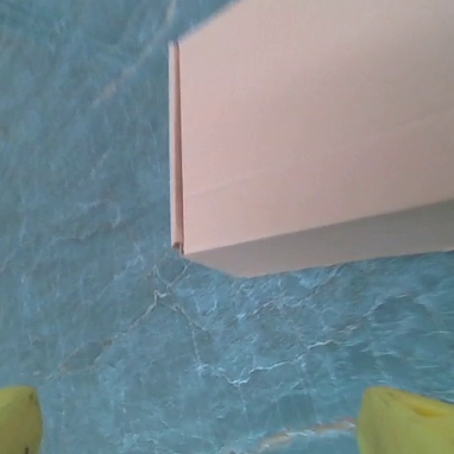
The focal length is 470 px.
1. In the tool frame, what is the left/right and up/down move toward the box located at 372,106?
2.1in right, 1.8in up.
2. What's the approach distance from the fingertips to the box located at 372,106?
3.0in.
